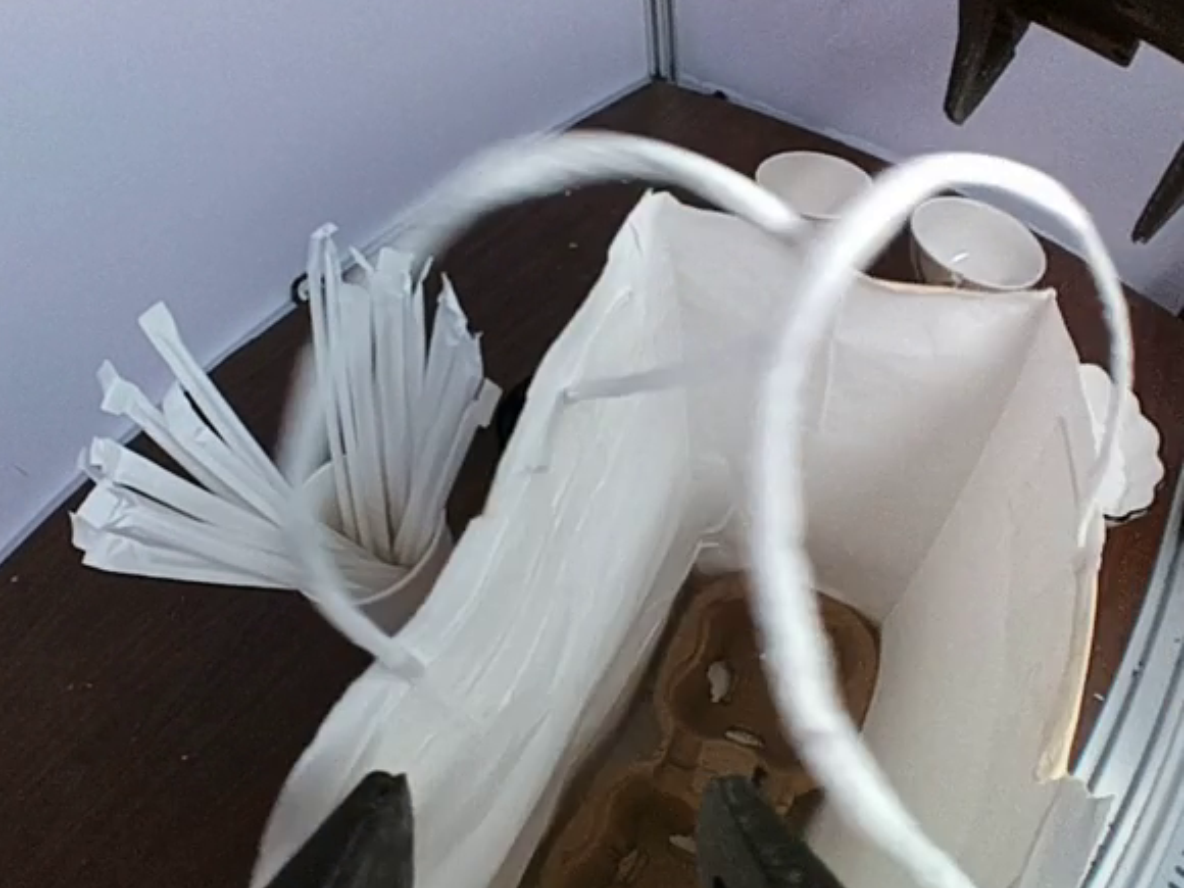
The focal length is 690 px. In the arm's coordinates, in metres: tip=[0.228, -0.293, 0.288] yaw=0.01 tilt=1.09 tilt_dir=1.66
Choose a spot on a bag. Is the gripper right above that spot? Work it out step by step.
Bag: pixel (927, 413)
Spot straight below the gripper: (628, 876)
Error right in the picture ≈ 0.136 m
Error up in the picture ≈ 0.150 m
Picture right, in the arm's axes = (cos(yaw), sin(yaw)) = (cos(0.01), sin(0.01)) = (1.000, 0.010)
Picture up, in the arm's axes = (-sin(yaw), cos(yaw)) = (-0.010, 1.000)
Move = error right × picture right + error up × picture up = 0.136 × (1.000, 0.010) + 0.150 × (-0.010, 1.000) = (0.135, 0.151) m
New position = tip + move = (0.228, -0.293) + (0.135, 0.151) = (0.363, -0.142) m
Length of the move = √(0.135² + 0.151²) = 0.203 m
Lined up (within 0.02 m)? 0.203 ≥ 0.02, so no
